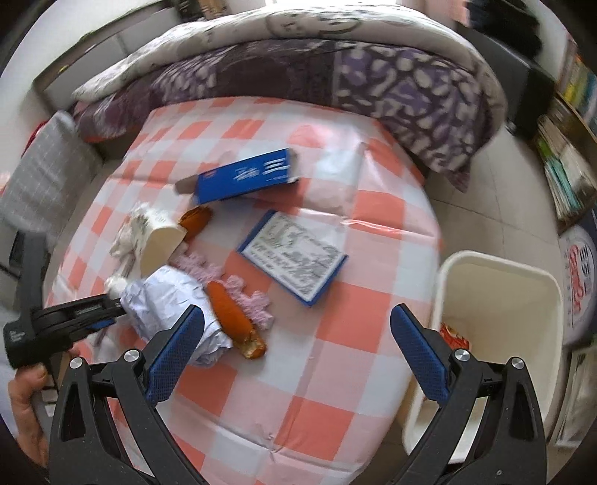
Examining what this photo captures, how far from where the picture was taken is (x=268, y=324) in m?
0.20

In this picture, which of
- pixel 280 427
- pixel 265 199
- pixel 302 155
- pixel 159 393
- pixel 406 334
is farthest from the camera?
pixel 302 155

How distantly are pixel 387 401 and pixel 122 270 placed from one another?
1.140 ft

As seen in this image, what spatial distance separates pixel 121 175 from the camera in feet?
1.18

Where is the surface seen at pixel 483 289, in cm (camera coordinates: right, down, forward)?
(23.2, 5.7, 21.6)

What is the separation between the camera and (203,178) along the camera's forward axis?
0.23 m

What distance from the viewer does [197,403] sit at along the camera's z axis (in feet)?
0.56

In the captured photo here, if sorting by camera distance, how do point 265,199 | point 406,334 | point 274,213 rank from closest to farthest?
1. point 406,334
2. point 274,213
3. point 265,199

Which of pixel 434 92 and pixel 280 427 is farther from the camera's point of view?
pixel 434 92

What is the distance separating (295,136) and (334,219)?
0.15 meters

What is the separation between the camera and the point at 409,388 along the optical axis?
0.529 ft

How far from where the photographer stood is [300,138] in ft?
1.00

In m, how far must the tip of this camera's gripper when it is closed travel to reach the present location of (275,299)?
0.09

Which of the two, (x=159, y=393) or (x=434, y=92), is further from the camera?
(x=434, y=92)

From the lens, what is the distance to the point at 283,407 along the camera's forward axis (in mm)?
165

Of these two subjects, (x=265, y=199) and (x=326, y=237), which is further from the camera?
(x=265, y=199)

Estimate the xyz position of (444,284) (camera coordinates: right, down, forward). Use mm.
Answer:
(141, 39, 187)

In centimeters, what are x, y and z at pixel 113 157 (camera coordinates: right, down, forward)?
(-103.1, -48.5, 90.4)

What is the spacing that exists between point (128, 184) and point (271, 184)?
1.069 feet

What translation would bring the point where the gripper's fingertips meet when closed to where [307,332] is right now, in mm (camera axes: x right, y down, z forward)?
(7, 41, 64)

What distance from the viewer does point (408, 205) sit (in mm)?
236

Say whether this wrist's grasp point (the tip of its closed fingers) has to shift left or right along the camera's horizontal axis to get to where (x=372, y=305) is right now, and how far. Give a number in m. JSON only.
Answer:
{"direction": "right", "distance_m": 0.065}

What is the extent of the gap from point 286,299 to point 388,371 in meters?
0.12

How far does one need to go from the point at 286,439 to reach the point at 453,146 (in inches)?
17.97

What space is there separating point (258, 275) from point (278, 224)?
0.05 meters

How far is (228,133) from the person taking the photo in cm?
33.4

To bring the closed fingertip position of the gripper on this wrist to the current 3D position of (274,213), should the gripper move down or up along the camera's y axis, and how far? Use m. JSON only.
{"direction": "up", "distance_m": 0.068}
